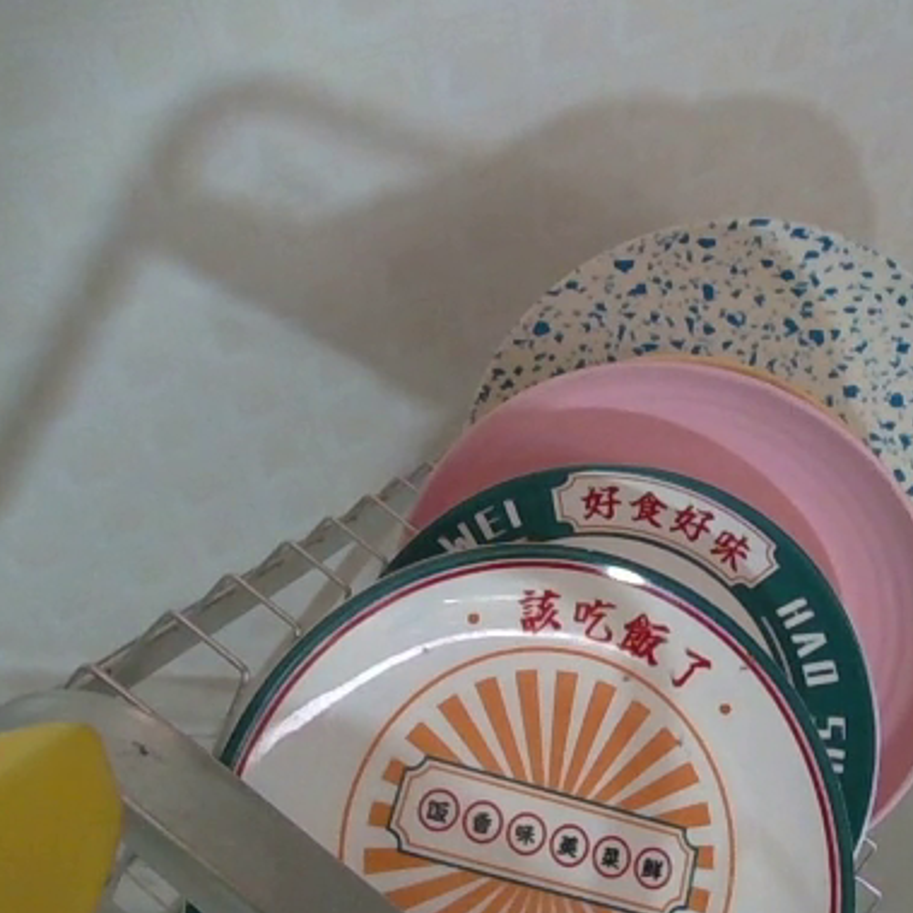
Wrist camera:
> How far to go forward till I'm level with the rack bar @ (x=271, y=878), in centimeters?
The rack bar @ (x=271, y=878): 3.8 centimeters.
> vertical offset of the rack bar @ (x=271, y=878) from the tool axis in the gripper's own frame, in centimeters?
Move the gripper 6.6 centimeters down.
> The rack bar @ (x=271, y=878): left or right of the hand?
Left, judging by the image.
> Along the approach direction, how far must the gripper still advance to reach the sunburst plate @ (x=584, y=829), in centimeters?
I'd say 11.7 centimeters.
